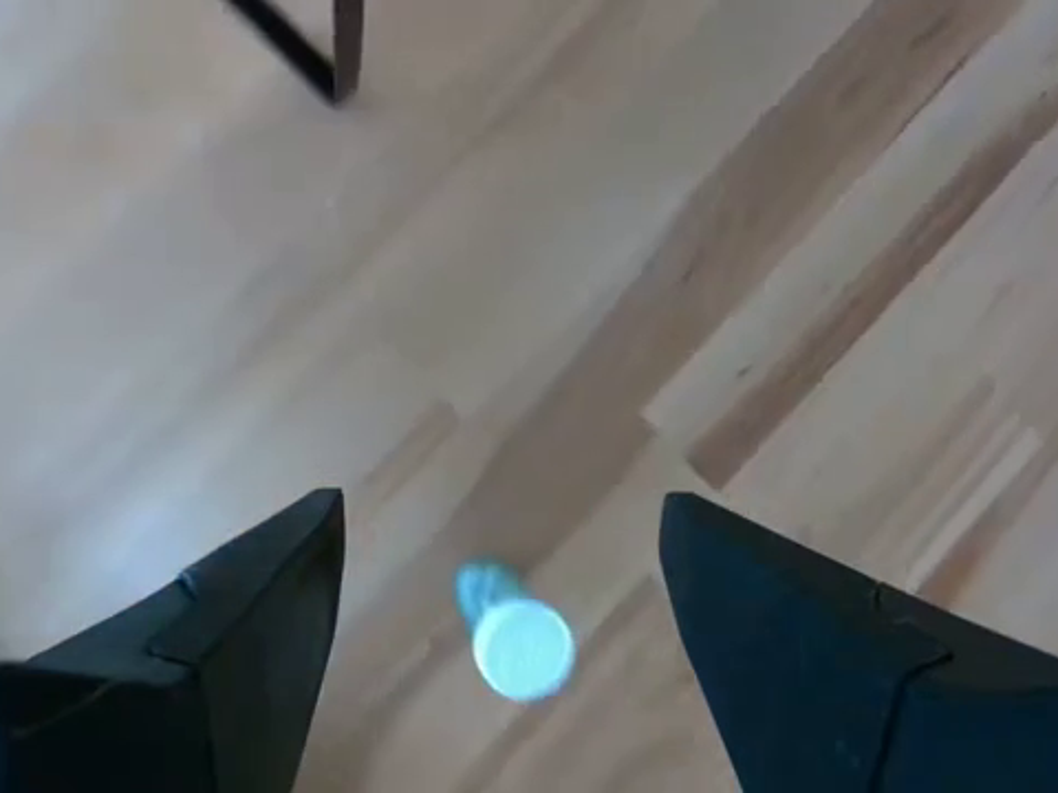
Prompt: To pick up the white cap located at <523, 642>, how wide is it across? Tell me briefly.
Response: Edge to edge, the white cap located at <523, 642> spans 0.03 m.

